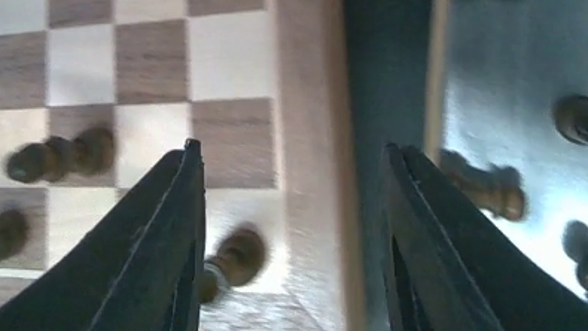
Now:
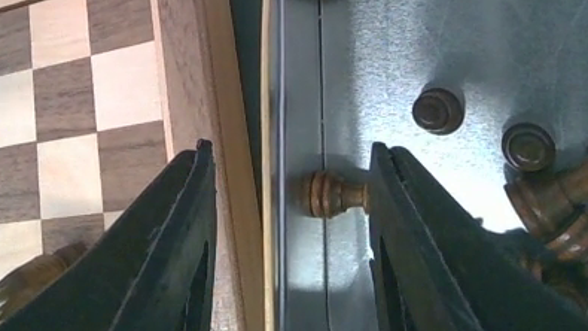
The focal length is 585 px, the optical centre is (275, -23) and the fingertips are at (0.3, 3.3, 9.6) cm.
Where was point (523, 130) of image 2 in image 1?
out of view
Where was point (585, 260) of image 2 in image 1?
out of view
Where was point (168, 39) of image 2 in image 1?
[284, 10]
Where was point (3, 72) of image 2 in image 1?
[77, 23]
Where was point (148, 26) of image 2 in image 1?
out of view
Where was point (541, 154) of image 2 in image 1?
out of view
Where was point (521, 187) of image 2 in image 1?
out of view
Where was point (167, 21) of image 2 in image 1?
out of view
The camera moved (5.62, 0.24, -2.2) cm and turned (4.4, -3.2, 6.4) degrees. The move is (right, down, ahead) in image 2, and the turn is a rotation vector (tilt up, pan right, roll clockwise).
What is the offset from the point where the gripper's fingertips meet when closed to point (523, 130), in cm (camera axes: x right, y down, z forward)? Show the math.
In image 1: out of view, so can't triangulate
Depth ≈ 17.8 cm
Right of the camera = (x - centre x) · depth / focal length = (523 - 275) · 17.8 / 585 = 7.5 cm
Down from the camera = (y - centre y) · depth / focal length = (130 - (-23)) · 17.8 / 585 = 4.7 cm
Offset = (right, down, depth) - fingertips = (7.5, 4.7, 17.8) - (0.3, 3.3, 9.6) = (7.2, 1.4, 8.2) cm
Between the fingers? no
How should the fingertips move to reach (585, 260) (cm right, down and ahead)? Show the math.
In image 1: out of view, so can't triangulate
Depth ≈ 16.1 cm
Right of the camera ≈ 8.7 cm
Down from the camera ≈ 7.9 cm
Offset = (right, down, depth) - fingertips = (8.7, 7.9, 16.1) - (0.3, 3.3, 9.6) = (8.4, 4.6, 6.5) cm
Between the fingers? no
